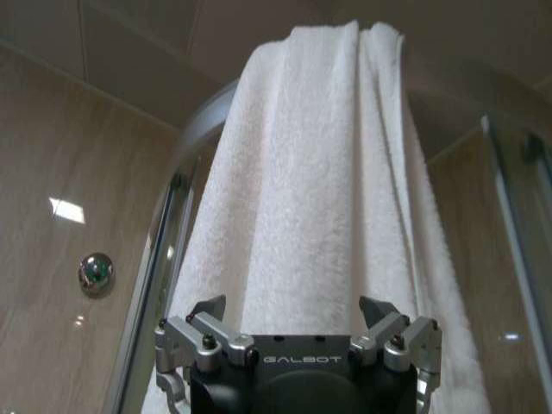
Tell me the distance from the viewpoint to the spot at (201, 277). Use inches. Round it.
approximately 9 in

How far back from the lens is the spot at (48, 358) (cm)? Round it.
approximately 79 cm

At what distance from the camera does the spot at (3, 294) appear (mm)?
approximately 758 mm

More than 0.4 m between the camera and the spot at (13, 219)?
yes

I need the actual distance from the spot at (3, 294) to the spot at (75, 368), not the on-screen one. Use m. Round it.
approximately 0.24 m

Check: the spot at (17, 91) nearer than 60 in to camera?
yes

